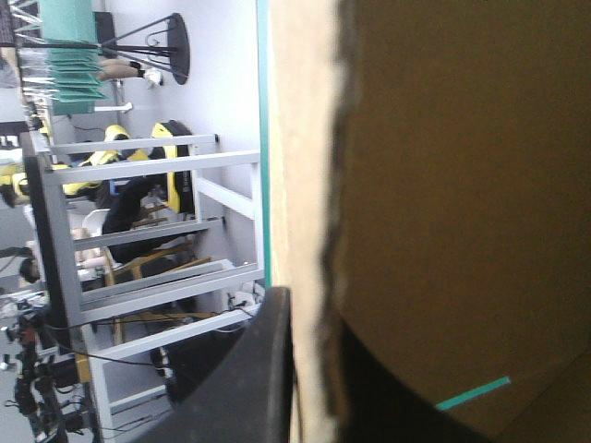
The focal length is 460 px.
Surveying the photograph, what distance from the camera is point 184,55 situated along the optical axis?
10.183ft

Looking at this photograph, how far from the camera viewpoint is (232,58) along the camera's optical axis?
2.502m

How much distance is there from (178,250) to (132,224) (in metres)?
0.401

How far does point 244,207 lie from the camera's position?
2.281m

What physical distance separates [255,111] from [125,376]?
4.985ft

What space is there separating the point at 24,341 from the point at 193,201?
5.234ft

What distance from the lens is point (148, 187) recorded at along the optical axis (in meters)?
3.494

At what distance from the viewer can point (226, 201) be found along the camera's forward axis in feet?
8.070

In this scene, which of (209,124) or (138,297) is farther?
(209,124)

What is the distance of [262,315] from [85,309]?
1.857 meters

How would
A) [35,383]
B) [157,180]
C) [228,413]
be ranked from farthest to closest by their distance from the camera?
[157,180] → [35,383] → [228,413]

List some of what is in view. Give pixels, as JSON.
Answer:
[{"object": "board", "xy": [462, 185]}]

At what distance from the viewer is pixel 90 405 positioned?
1.924 metres

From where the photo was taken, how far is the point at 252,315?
207.0cm

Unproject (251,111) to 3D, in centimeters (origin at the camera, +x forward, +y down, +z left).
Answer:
(238.2, -45.8, 21.0)

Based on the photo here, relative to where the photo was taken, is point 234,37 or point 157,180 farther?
point 157,180

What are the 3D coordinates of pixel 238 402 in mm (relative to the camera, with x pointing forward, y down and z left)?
(68, 30, 8)

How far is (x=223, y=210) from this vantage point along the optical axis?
2862mm
